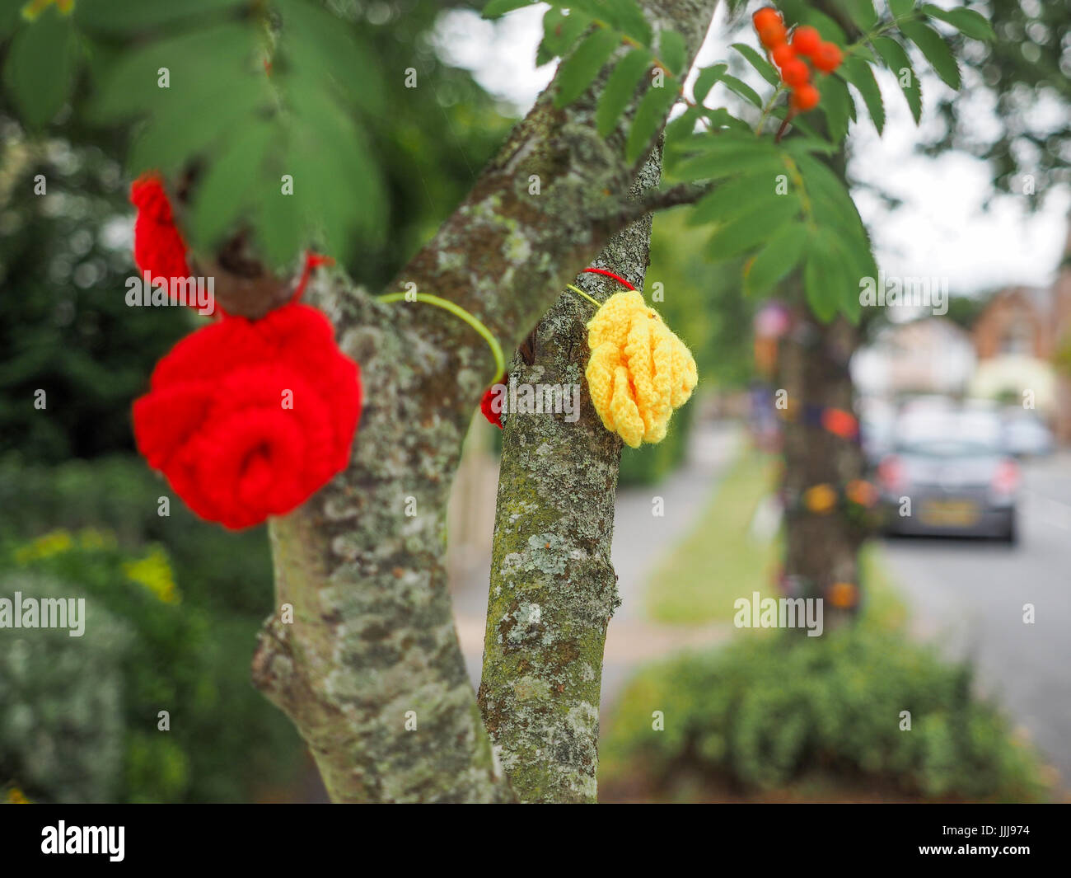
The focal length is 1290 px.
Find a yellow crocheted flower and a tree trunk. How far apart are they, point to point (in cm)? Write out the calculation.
Yellow crocheted flower: at (636, 368), depth ≈ 66.4 cm
Tree trunk: at (555, 553), depth ≈ 69.4 cm
Gap across the image ≈ 10.6 cm
Depth gap = 69.4 - 66.4 = 3.0 cm
Straight-line distance = sqrt(gap across the image^2 + depth gap^2) = sqrt(10.6^2 + 3.0^2) = 11.0 cm
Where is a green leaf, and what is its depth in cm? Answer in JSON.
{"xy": [183, 70], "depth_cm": 47.0}
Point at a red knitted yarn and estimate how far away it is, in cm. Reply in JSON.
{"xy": [250, 414], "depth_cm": 53.0}
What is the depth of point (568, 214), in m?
0.594
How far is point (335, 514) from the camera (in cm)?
55.0
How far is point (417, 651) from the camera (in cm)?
56.9
